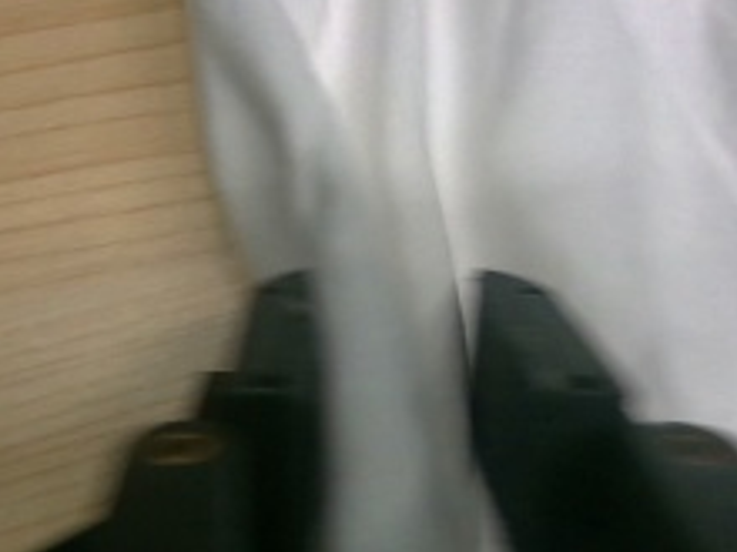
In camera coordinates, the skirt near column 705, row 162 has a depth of 15 cm.
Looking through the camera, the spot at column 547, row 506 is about 8 cm away.
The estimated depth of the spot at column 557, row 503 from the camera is 8 cm.
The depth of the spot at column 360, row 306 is 10 cm.
